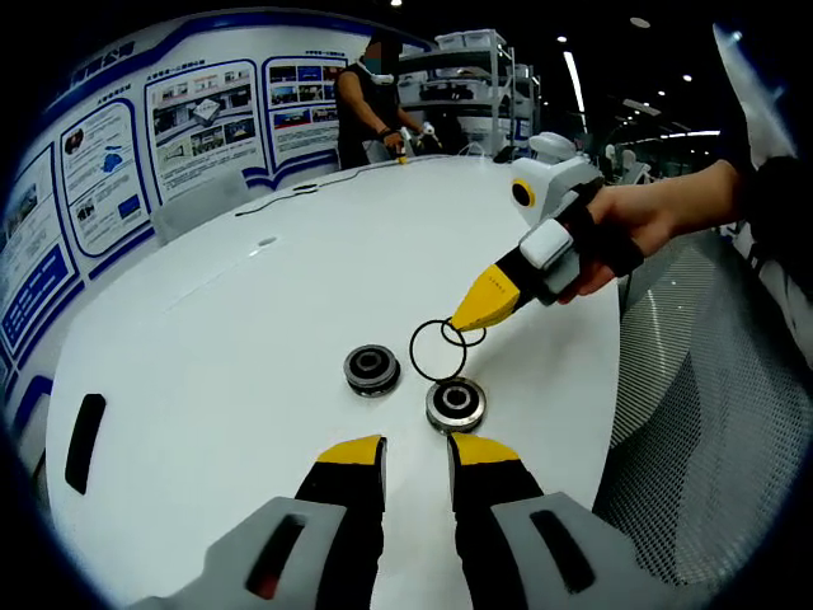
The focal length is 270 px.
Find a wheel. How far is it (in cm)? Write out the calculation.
Pixel: (374, 367)
Opposite edges: (344, 370), (399, 370)
Size in pixels = 399 - 344 = 55 px
Actual size ≈ 4.3 cm
Depth = focal length × actual size / size in pixels = 270 × 4.3 / 55 = 21.1 cm
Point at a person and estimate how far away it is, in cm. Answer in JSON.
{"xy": [376, 95], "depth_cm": 112.6}
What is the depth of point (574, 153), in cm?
17.7
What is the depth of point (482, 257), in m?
0.374
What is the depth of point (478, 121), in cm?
257.6
